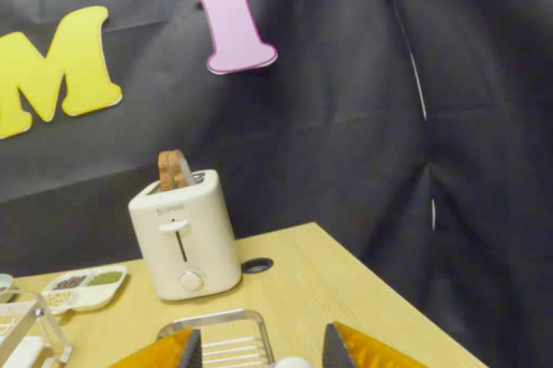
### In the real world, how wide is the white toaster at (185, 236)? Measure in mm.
118

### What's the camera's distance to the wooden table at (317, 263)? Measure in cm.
45.9

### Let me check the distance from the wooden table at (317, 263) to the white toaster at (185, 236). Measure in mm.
183

